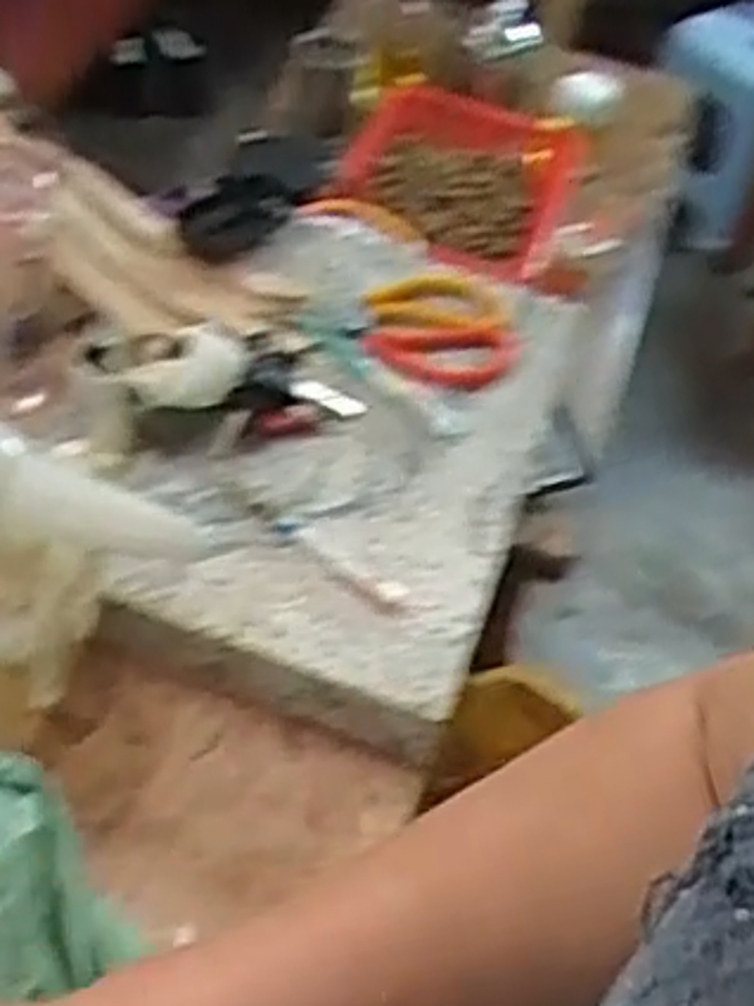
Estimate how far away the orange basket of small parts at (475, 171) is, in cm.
148.4
